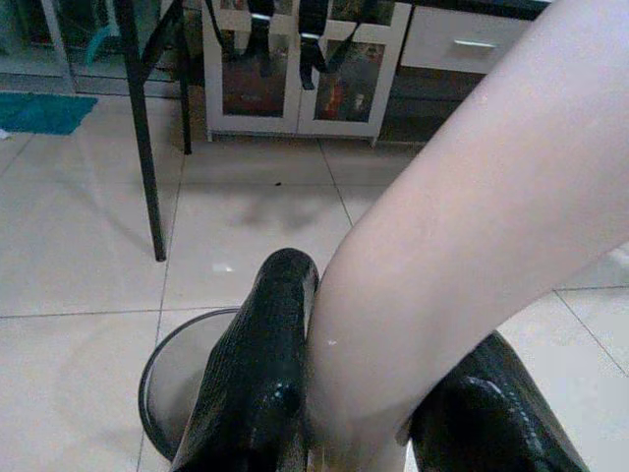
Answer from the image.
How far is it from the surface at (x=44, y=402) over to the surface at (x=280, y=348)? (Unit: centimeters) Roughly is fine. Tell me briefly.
Approximately 85 centimetres.
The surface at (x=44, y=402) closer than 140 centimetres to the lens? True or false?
True
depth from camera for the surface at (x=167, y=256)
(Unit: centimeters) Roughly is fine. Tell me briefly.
Somewhere near 95 centimetres.
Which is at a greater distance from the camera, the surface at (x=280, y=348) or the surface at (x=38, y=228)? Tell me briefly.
The surface at (x=38, y=228) is the more distant one.
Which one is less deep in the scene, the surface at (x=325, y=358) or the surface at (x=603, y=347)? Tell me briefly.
It looks like the surface at (x=325, y=358) is nearer.
